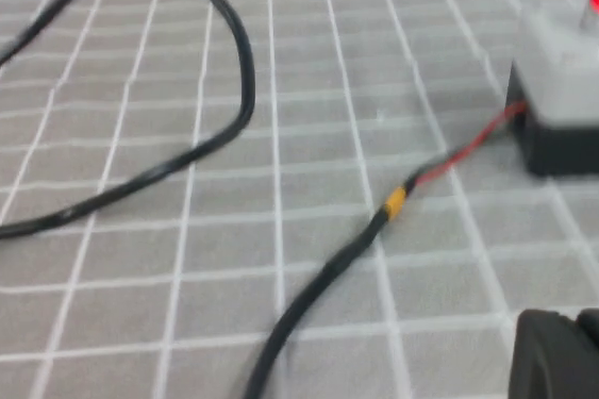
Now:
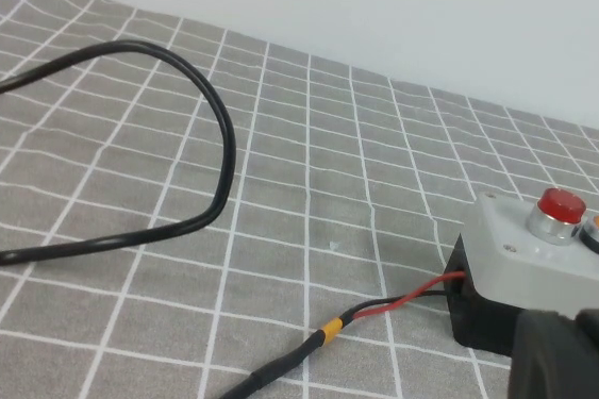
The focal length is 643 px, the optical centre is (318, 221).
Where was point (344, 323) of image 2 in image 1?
[407, 191]
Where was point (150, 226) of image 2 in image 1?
[193, 147]
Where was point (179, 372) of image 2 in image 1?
[255, 281]
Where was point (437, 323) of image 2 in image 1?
[508, 163]
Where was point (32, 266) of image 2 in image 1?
[93, 218]
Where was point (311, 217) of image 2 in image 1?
[351, 91]
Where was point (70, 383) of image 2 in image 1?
[157, 317]
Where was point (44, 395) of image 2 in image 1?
[135, 334]
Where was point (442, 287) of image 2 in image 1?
[505, 124]
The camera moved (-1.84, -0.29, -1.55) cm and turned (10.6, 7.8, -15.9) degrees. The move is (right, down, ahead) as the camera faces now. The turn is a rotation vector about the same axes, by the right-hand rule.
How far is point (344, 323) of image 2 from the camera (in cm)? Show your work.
Match in image 1: (407, 191)
Lens distortion: small
Corrected for the turn = (407, 191) rotated by (-10.6, -7.8, 15.9) degrees = (309, 323)
Parallax in x = 309 − 344 = -35 px
Pixels from centre = 309 − 318 = -9 px
Depth = (focal length × move right − pixels from centre × move ahead) / parallax = (643 × (-1.84) − (-9) × (-1.55)) / (-35) = (-1183.12 − 13.95) / (-35) = -1197.07 / (-35) = 34.2 cm
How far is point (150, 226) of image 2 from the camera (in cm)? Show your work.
Match in image 1: (193, 147)
Lens distortion: small
Corrected for the turn = (193, 147) rotated by (-10.6, -7.8, 15.9) degrees = (111, 220)
Parallax in x = 111 − 150 = -39 px
Pixels from centre = 111 − 318 = -207 px
Depth = (focal length × move right − pixels from centre × move ahead) / parallax = (643 × (-1.84) − (-207) × (-1.55)) / (-39) = (-1183.12 − 320.85) / (-39) = -1503.97 / (-39) = 38.6 cm
